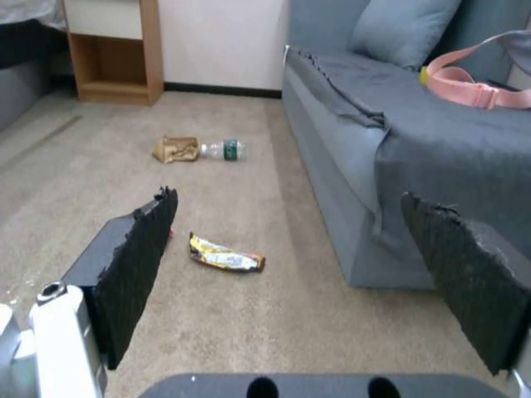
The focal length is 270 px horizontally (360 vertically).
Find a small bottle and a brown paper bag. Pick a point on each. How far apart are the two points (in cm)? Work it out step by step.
Small bottle: pixel (229, 150), depth ~ 110.3 cm
Brown paper bag: pixel (170, 150), depth ~ 107.0 cm
Difference across the image ~ 23.3 cm
Depth difference = 110.3 - 107.0 = 3.3 cm
Distance = sqrt(difference across the image**2 + depth difference**2) = sqrt(23.3**2 + 3.3**2) = 23.5 cm
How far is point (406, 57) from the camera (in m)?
1.10
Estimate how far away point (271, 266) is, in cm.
68.6
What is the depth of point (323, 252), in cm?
74.3
